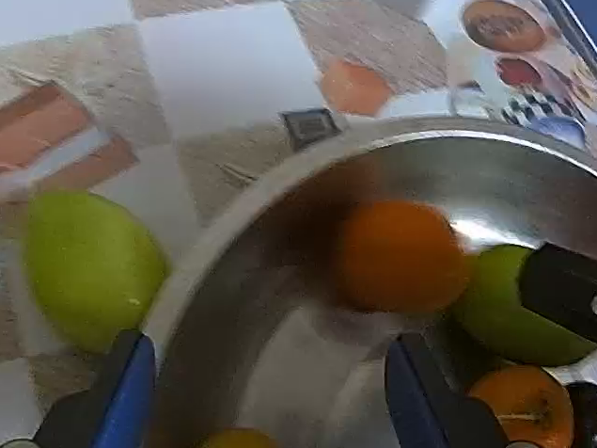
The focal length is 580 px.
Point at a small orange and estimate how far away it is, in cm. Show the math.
Location: (402, 258)
Edges: (337, 256), (466, 256)
Size in pixels = 466 − 337 = 129 px
Physical size ≈ 3.7 cm
Depth = focal length × physical size / size in pixels = 580 × 3.7 / 129 = 16.6 cm
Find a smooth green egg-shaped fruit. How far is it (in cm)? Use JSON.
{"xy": [94, 266], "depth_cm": 14.3}
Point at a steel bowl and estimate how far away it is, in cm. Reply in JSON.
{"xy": [251, 334], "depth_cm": 17.0}
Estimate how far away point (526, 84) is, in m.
0.251
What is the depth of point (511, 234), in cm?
20.5
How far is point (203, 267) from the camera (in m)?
0.150
